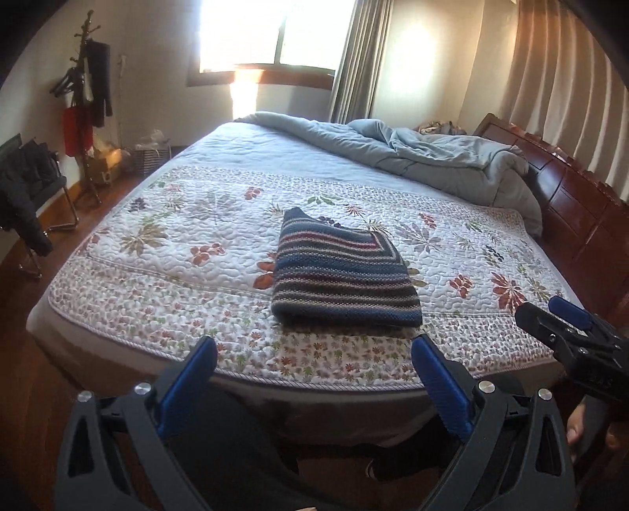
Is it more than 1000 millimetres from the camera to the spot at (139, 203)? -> No.
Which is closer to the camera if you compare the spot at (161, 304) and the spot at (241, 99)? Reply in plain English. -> Weighing the spot at (161, 304) against the spot at (241, 99) for camera distance, the nearer is the spot at (161, 304).
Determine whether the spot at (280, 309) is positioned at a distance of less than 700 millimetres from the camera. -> Yes.
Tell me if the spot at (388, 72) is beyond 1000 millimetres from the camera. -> Yes.
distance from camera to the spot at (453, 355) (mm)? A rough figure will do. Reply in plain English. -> From where the picture was taken, the spot at (453, 355) is about 391 millimetres away.
